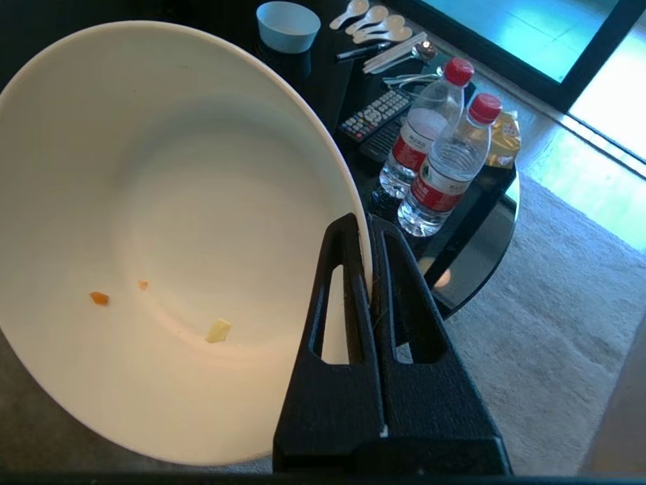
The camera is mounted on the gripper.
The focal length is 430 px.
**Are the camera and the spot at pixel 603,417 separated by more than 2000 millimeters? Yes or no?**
No.

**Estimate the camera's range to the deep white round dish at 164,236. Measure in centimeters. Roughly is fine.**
Around 17 centimeters.

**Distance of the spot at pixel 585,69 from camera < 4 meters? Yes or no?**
Yes.

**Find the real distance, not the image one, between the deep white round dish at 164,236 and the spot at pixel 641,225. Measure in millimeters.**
Around 1720 millimeters.

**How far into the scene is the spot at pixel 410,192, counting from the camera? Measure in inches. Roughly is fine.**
Around 23 inches.

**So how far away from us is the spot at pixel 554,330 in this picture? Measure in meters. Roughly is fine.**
Around 1.11 meters.

